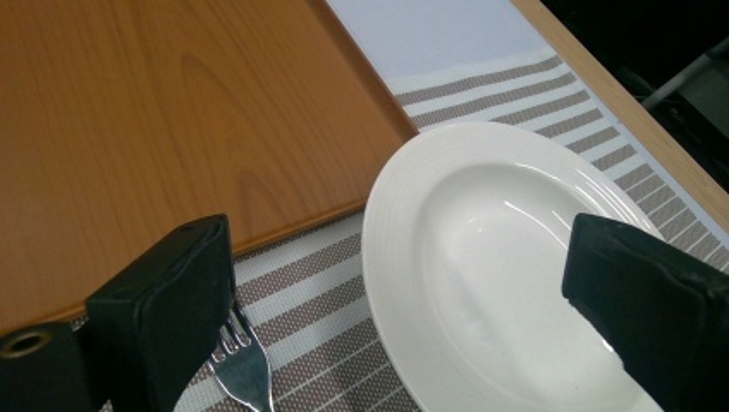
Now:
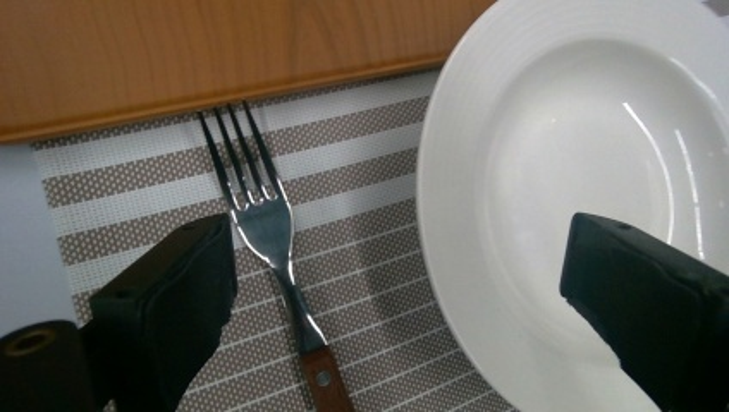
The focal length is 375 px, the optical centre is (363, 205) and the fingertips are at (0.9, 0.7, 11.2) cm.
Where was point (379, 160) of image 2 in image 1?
[334, 290]
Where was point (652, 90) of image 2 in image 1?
[523, 189]
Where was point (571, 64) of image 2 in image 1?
[462, 186]
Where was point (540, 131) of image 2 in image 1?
[457, 238]
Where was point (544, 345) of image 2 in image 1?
out of view
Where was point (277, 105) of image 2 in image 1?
[240, 263]
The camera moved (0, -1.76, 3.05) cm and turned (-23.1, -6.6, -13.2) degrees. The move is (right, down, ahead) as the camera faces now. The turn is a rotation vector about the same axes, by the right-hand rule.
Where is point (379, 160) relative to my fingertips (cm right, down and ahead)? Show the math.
Same point in image 1: (334, 290)
Lens distortion: small
Corrected for the turn = (334, 290) rotated by (23.1, 6.6, 13.2) degrees = (377, 134)
Shift in y = 134 - 160 = -26 px
Pixels from centre = 134 - 205 = -71 px
Depth = (focal length · move down - pixels from centre · move ahead) / shift = (375 · (-1.76) - (-71) · 3.05) / (-26) = (-660 - (-216.55)) / (-26) = -443.45 / (-26) = 17.1 cm
Right of the camera = (x - centre x) · depth / focal length = (379 - 363) · 17.1 / 375 = 0.7 cm
Down from the camera = (y - centre y) · depth / focal length = (160 - 205) · 17.1 / 375 = -2.1 cm
Offset = (right, down, depth) - fingertips = (0.7, -2.1, 17.1) - (0.9, 0.7, 11.2) = (-0.2, -2.8, 5.9) cm
Would closing now pinch that exact spot? no
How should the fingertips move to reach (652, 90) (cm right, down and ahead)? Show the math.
Same point in image 1: (523, 189)
Lens distortion: small
Corrected for the turn = (523, 189) rotated by (23.1, 6.6, 13.2) degrees = (612, 72)
Shift in x = 612 - 652 = -40 px
Pixels from centre = 612 - 363 = 249 px
Depth = (focal length · move right - pixels from centre · move ahead) / shift = (375 · 0 - 249 · 3.05) / (-40) = (0 - 759.45) / (-40) = -759.45 / (-40) = 19.0 cm
Right of the camera ≈ 14.8 cm
Down from the camera ≈ -5.9 cm
Offset = (right, down, depth) - fingertips = (14.8, -5.9, 19.0) - (0.9, 0.7, 11.2) = (13.9, -6.6, 7.8) cm
Would closing now pinch that exact spot? no
